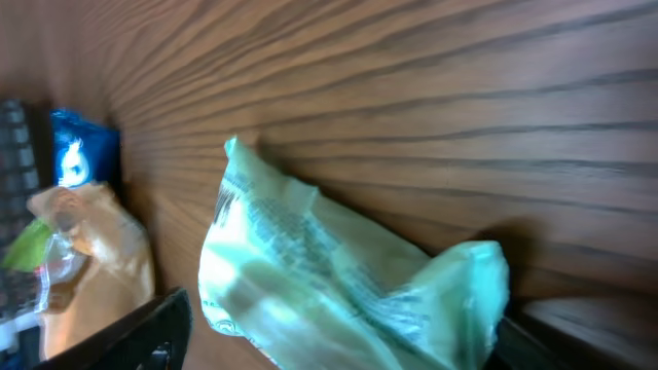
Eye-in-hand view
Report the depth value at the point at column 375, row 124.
Around 11.1 centimeters.
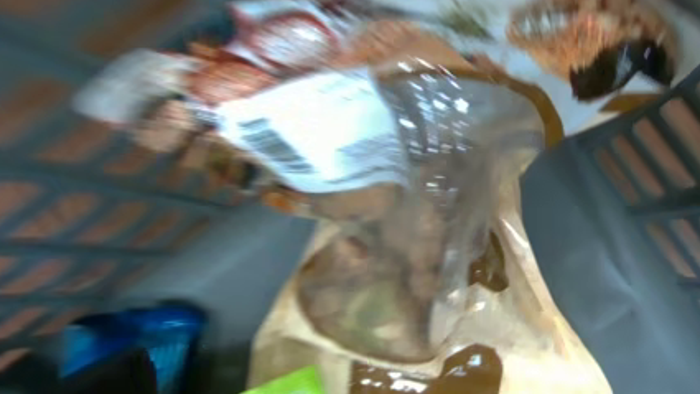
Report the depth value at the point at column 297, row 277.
Around 22.0 centimeters.
